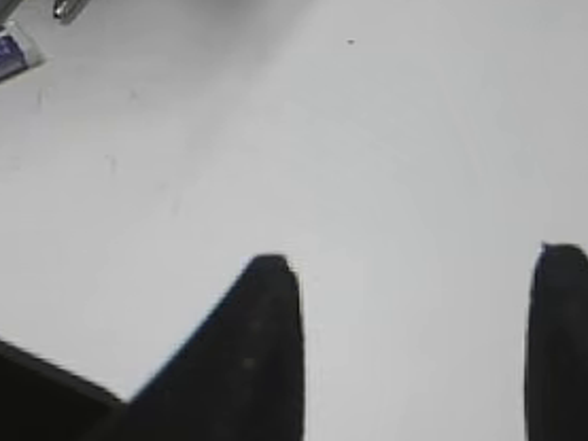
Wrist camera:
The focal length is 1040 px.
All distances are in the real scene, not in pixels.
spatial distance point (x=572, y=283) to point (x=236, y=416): 3.9cm
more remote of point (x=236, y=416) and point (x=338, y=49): Point (x=338, y=49)
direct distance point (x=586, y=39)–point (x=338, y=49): 10.8cm
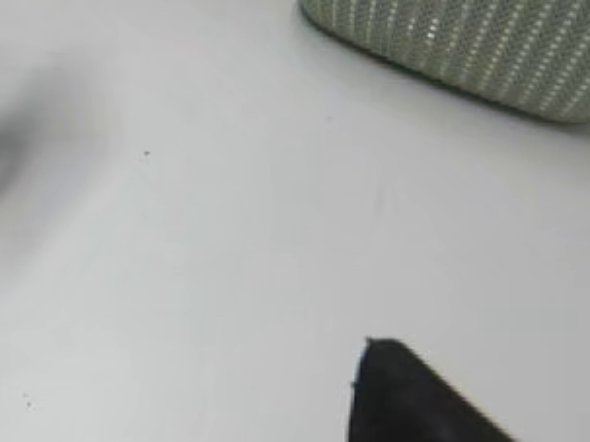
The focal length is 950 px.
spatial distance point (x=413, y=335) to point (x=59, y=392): 14.6cm
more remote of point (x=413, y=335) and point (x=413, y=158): Point (x=413, y=158)
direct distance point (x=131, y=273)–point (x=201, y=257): 3.1cm
